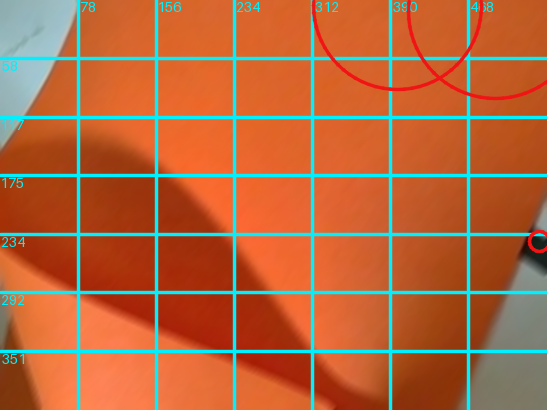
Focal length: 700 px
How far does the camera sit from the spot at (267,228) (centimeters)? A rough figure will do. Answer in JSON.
{"answer_cm": 10}
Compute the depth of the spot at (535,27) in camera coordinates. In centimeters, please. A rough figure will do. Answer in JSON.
{"answer_cm": 8}
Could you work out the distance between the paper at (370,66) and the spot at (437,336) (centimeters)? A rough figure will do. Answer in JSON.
{"answer_cm": 4}
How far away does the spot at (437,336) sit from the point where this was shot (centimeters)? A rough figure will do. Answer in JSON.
{"answer_cm": 9}
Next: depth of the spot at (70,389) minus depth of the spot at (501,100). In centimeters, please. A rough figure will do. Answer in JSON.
{"answer_cm": 4}
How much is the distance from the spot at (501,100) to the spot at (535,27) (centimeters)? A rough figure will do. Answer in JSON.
{"answer_cm": 1}
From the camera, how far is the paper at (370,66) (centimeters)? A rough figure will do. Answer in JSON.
{"answer_cm": 9}
